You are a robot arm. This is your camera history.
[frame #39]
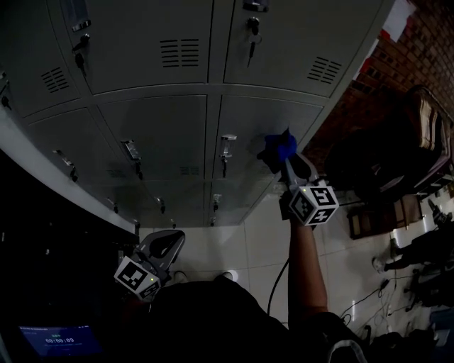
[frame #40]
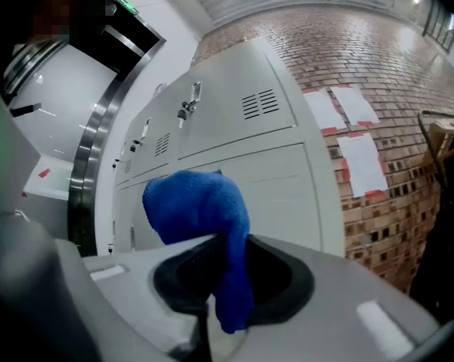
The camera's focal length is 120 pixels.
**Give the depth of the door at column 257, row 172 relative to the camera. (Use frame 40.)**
Maybe 18 cm.

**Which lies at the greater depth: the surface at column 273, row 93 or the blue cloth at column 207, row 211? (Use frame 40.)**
The surface at column 273, row 93 is more distant.

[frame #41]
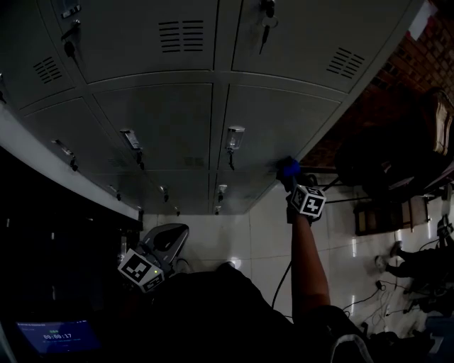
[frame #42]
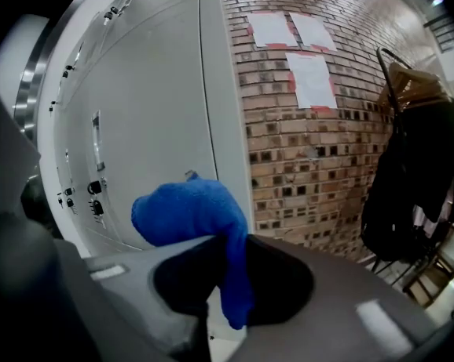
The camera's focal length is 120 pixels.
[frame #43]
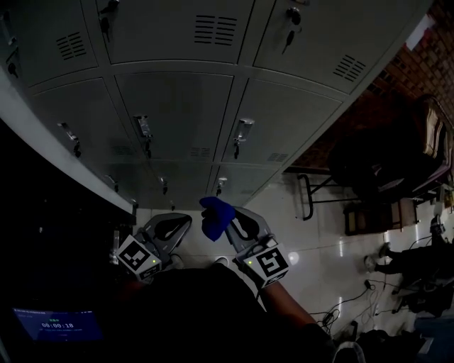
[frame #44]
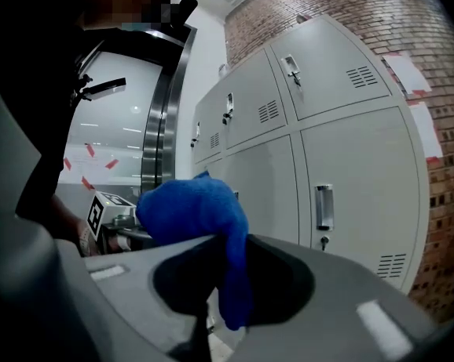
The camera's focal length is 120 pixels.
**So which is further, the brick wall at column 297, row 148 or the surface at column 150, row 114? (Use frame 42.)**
the brick wall at column 297, row 148

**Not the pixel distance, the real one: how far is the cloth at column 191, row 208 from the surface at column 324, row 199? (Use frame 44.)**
It comes to 28 cm.

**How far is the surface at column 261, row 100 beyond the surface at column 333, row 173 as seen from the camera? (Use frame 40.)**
7 cm farther.

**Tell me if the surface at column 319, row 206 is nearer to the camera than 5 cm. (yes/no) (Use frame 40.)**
No.

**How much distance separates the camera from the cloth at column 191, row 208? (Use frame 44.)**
It's 10 cm away.

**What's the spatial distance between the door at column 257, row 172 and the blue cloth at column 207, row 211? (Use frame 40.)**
Best guess: 11 cm.

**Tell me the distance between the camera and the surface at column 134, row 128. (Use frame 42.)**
It's roughly 13 cm from the lens.

